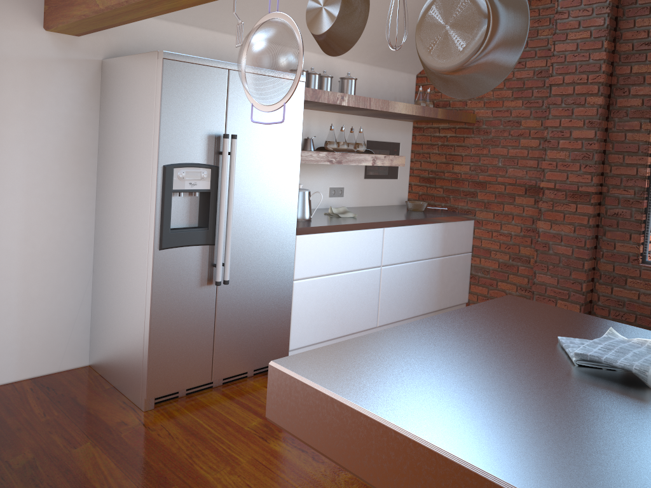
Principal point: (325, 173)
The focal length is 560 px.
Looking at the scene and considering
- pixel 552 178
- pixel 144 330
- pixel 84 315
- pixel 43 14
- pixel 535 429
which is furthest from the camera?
pixel 552 178

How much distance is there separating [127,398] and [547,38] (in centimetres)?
377

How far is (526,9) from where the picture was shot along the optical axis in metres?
1.02

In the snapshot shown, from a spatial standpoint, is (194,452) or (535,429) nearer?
(535,429)

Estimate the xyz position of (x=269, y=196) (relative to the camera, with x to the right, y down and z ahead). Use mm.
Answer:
(-319, 130, 3169)

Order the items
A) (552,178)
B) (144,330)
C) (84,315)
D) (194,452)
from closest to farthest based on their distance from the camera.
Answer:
(194,452), (144,330), (84,315), (552,178)

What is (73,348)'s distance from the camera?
10.5ft

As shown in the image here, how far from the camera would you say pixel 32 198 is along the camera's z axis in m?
2.98

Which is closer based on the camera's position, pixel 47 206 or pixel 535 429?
pixel 535 429

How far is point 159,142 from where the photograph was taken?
2.68m

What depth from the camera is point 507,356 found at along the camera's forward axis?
51.6 inches

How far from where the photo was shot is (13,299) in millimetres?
2956

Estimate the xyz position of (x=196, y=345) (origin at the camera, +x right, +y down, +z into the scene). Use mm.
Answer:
(-671, 899, 2917)

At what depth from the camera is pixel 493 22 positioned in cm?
101

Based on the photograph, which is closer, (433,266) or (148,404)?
(148,404)

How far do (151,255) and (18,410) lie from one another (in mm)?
981

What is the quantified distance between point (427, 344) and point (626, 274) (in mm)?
3116

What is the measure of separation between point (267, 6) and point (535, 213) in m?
2.53

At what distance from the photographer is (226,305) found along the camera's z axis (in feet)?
9.93

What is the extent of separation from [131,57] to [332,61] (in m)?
1.88

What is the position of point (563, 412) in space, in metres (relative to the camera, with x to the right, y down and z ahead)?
(0.44, 0.44, 1.03)

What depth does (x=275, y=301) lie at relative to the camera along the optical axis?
3.26 meters

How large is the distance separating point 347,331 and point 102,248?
1641 millimetres
